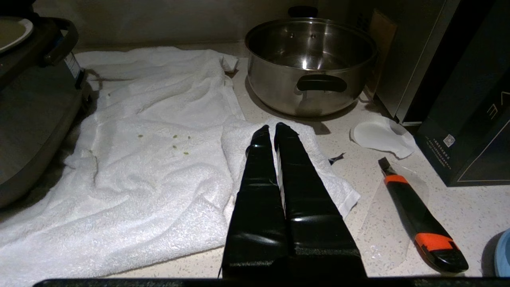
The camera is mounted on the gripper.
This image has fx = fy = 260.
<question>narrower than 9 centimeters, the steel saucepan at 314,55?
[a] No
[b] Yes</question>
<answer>a</answer>
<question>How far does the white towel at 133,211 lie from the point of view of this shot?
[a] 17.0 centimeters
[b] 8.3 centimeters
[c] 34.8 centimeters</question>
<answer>c</answer>
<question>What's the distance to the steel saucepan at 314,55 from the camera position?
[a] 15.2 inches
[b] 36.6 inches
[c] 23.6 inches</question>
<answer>c</answer>
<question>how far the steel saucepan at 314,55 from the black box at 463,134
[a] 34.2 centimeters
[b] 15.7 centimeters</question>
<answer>a</answer>
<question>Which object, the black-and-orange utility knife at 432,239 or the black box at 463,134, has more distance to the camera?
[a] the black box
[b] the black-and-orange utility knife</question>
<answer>a</answer>
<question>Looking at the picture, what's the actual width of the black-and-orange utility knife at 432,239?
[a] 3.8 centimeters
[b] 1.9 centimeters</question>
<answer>a</answer>
